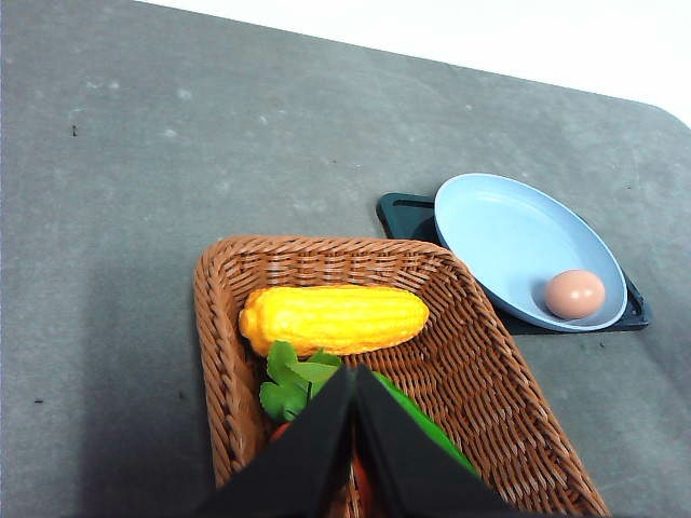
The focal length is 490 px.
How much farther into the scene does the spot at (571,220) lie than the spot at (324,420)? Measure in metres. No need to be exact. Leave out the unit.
0.45

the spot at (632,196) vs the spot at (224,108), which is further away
spot at (632,196)

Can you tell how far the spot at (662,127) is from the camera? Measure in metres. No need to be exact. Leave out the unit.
0.97

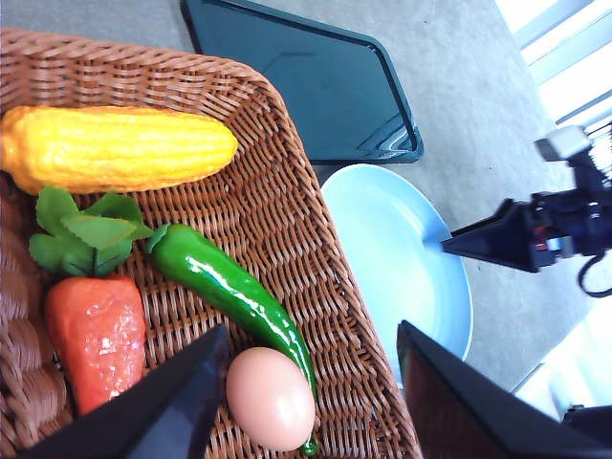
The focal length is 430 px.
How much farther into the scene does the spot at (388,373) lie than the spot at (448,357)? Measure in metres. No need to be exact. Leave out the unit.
0.18

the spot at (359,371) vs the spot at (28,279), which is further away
spot at (359,371)

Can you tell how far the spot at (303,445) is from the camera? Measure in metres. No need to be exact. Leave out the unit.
0.27

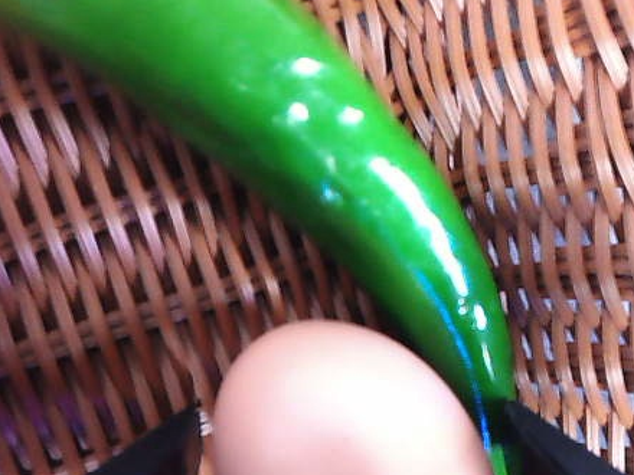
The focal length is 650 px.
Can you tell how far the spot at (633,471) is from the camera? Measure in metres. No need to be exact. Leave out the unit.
0.13

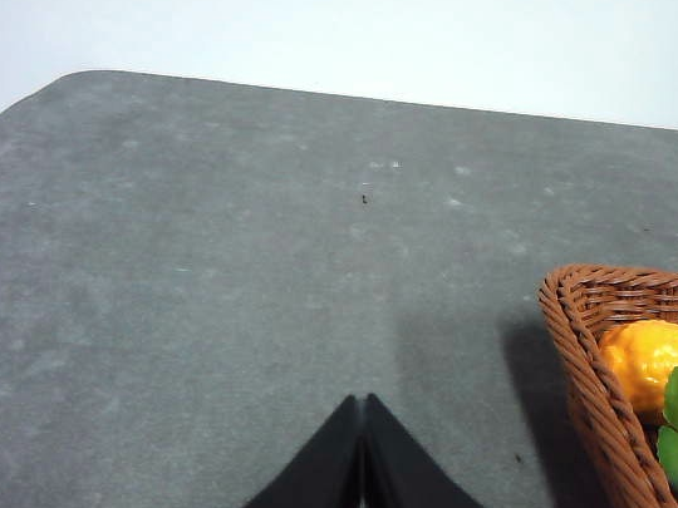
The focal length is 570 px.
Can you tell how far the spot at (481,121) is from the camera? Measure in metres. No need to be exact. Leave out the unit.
0.70

